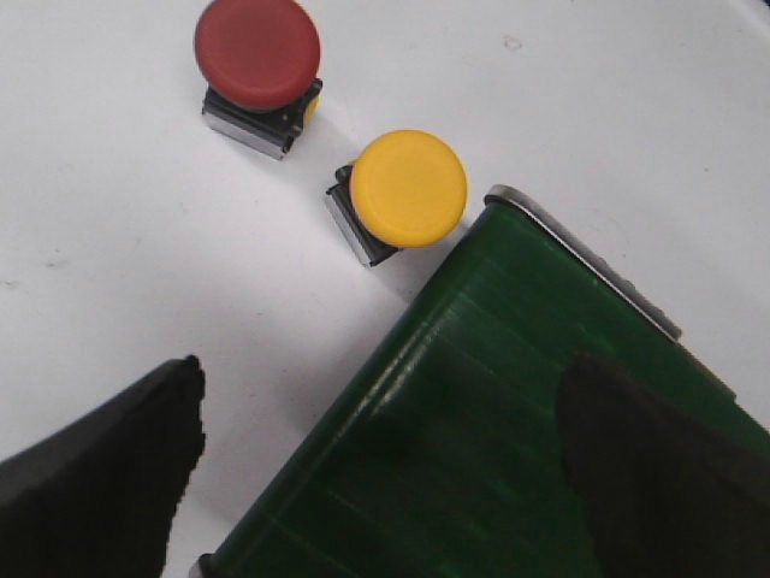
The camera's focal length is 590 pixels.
(1) If the yellow button at (407,181) were mistakenly moved to exactly where the red button at (258,47) is, would it shift to the left or right?
Solution: left
(2) If I nudge the yellow button at (407,181) closer to the red button at (258,47), which way does it travel in the photo, right or left?
Solution: left
(3) Cutting away the image from the bottom up, is the red button at (258,47) gone before the yellow button at (407,181)?
Solution: no
